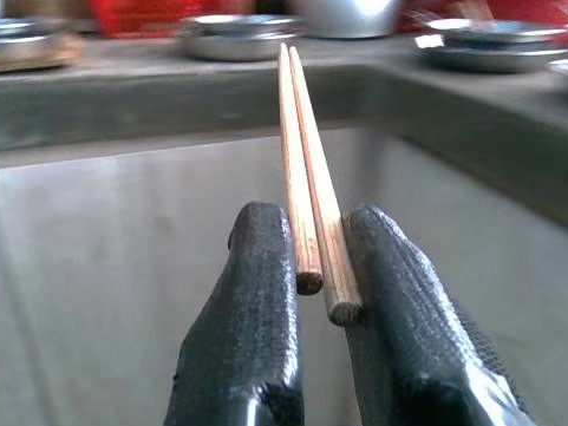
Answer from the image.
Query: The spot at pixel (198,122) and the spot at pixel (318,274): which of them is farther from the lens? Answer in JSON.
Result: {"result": "spot at pixel (198,122)"}
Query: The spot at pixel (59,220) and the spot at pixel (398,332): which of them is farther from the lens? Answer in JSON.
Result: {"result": "spot at pixel (59,220)"}
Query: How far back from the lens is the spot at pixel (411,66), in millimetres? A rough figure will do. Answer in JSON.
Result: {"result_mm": 581}
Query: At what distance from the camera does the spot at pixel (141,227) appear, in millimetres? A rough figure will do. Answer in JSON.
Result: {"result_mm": 591}
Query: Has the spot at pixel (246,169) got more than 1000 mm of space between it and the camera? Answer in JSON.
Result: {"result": false}
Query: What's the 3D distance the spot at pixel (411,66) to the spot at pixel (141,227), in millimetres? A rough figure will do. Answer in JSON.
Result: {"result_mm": 386}
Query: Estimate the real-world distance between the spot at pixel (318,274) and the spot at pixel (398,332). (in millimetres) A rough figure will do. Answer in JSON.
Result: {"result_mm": 26}
